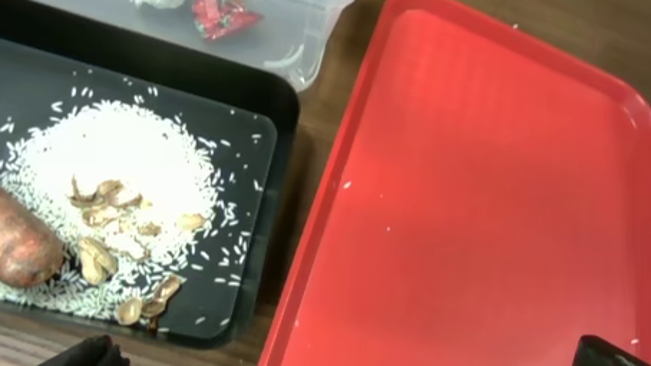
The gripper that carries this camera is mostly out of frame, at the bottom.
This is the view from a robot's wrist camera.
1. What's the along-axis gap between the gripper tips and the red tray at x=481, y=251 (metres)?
0.234 m.
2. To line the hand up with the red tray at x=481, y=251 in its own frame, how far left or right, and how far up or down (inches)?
Right by 4.0 in, then down by 4.9 in.
